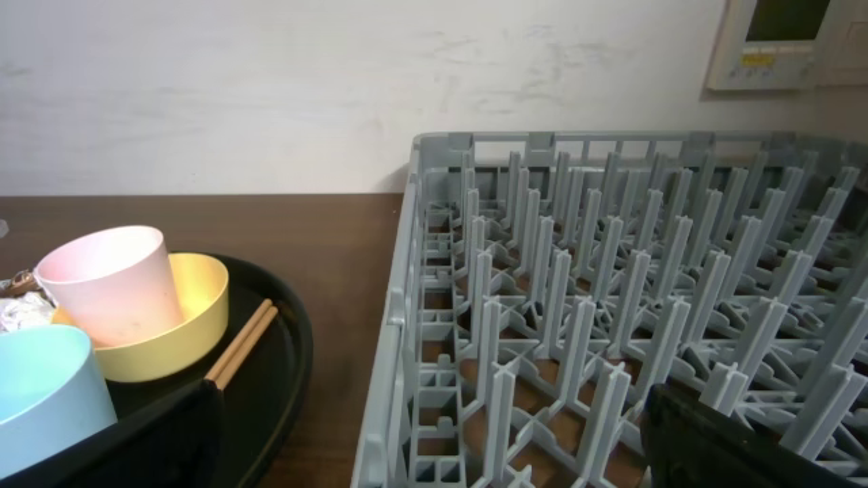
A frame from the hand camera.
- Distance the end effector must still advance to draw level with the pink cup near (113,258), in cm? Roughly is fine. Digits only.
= 23
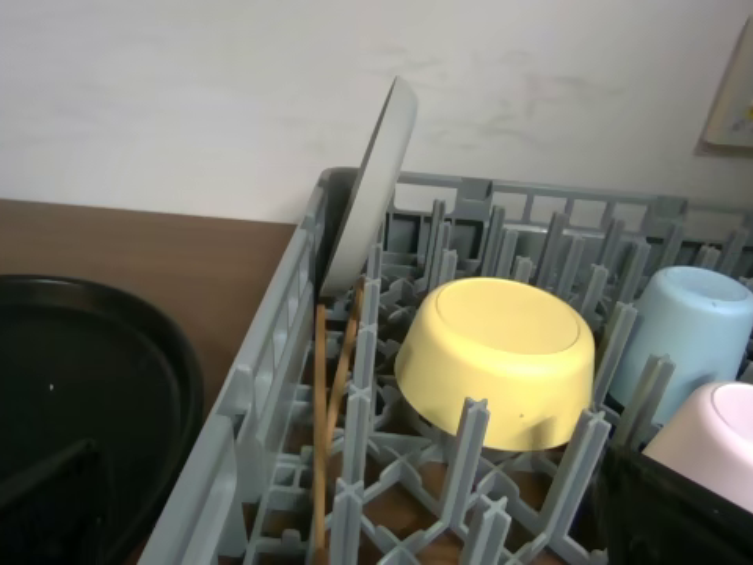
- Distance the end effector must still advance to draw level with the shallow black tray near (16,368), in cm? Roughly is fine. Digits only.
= 23
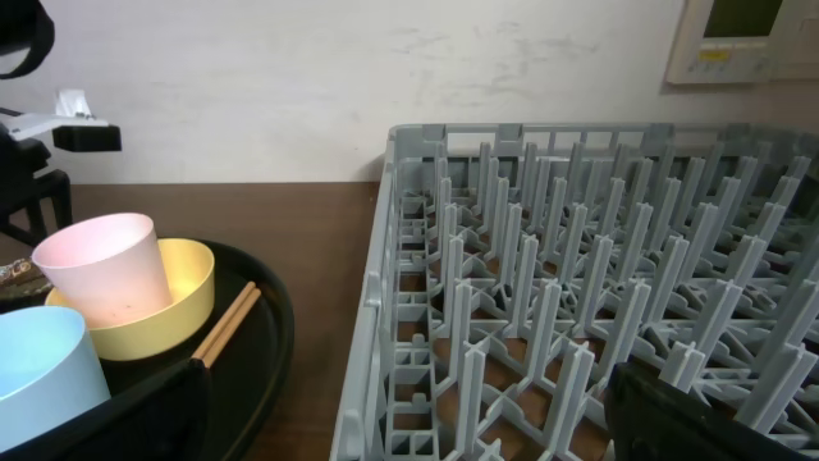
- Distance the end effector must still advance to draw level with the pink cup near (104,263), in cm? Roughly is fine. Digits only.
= 18
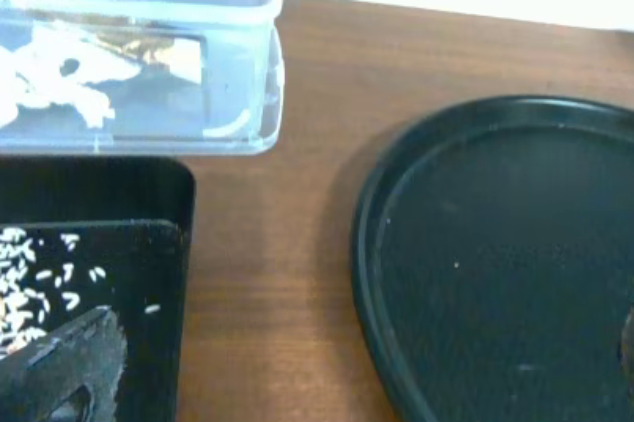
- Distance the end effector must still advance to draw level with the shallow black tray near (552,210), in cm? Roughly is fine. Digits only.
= 23
